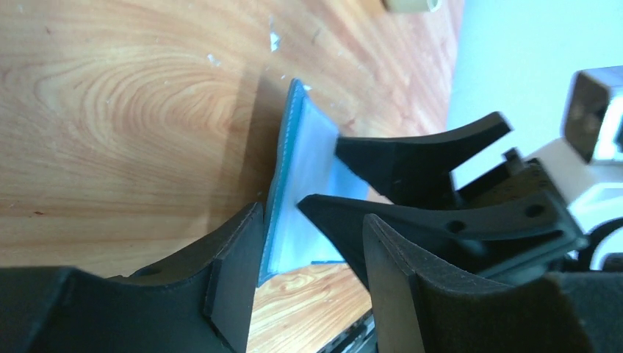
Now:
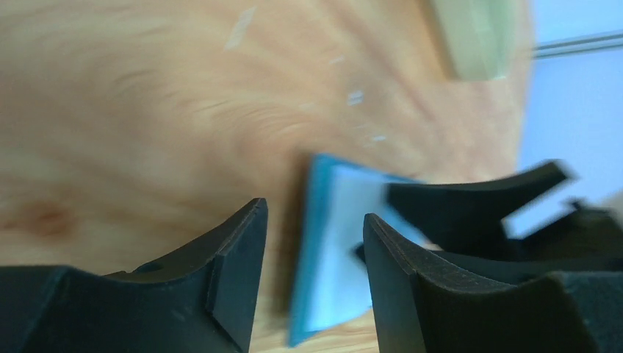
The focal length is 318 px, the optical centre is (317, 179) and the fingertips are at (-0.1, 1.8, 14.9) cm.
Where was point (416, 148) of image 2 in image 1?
[352, 92]
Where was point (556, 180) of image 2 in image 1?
[500, 133]
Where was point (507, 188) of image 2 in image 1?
[455, 140]
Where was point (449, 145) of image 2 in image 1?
[387, 84]
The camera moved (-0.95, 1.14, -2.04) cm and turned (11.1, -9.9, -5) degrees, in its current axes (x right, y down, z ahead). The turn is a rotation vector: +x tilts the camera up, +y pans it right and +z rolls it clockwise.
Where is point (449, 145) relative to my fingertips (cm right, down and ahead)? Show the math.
Same point in image 1: (387, 84)
Lens distortion: small
Without the rotation = (387, 84) rotated by (-11.1, 9.9, 5) degrees = (449, 154)
Shift in y = 154 - 145 = 9 px, too small to triangulate
Depth ~ 36.0 cm
Right of the camera ~ 15.1 cm
Down from the camera ~ -3.9 cm
From the fingertips = (right, down, depth) - fingertips = (15.1, -3.9, 36.0) - (-0.1, 1.8, 14.9) = (15.2, -5.7, 21.1) cm
Is that point where the fingertips would close? no
